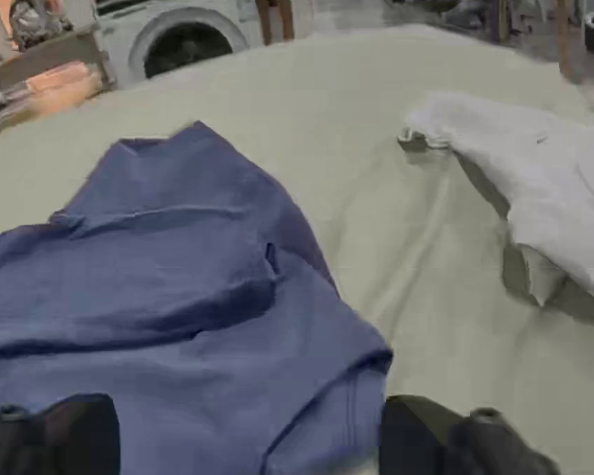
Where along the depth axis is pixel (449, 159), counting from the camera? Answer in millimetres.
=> 356 mm
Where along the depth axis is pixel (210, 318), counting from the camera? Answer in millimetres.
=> 237 mm
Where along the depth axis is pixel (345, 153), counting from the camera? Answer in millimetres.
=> 397 mm
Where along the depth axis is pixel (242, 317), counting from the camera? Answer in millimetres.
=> 238 mm
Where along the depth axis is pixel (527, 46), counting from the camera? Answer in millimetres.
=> 2910 mm
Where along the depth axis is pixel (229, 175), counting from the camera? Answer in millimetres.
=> 365 mm
